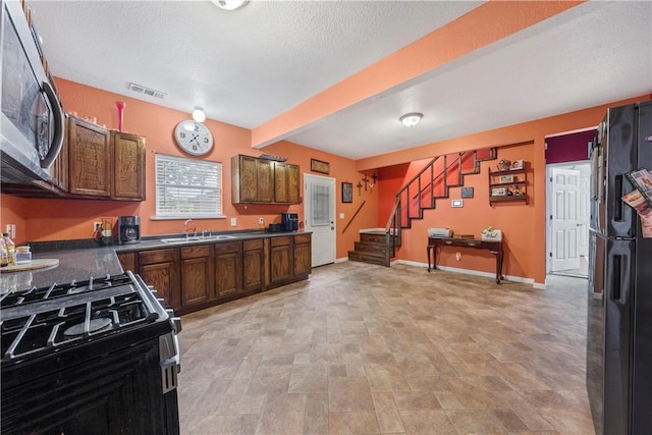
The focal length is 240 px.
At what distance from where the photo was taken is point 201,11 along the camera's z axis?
180 cm

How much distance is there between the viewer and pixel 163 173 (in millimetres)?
3363

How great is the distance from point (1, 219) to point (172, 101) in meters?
2.04

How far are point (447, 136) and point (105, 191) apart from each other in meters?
5.24

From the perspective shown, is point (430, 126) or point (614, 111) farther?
point (430, 126)

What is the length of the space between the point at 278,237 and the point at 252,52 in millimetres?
2561

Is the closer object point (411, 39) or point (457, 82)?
point (411, 39)

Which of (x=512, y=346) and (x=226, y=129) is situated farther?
(x=226, y=129)

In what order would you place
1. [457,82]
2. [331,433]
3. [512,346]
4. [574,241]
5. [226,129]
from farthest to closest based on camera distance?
[574,241] > [226,129] > [457,82] > [512,346] > [331,433]

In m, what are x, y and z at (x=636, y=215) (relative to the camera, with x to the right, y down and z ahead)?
(1.41, -0.01, 1.10)

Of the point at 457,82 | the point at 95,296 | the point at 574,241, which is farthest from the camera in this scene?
the point at 574,241

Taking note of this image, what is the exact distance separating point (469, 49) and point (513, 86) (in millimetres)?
1465

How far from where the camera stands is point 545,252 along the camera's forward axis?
3916 mm

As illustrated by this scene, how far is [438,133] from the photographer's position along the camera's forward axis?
4.47m

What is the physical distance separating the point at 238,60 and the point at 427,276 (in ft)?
14.9

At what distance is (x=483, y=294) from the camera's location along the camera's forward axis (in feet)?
11.9

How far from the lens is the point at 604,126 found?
1218 mm

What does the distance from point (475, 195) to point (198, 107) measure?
5077mm

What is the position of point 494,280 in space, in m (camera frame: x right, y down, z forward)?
(3.04, 1.14, 4.36)

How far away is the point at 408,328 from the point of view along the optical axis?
2580 mm

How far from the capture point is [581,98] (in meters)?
3.09

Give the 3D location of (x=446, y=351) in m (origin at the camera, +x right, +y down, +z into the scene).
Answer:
(1.07, 1.19, 2.14)

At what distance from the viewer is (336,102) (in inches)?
111
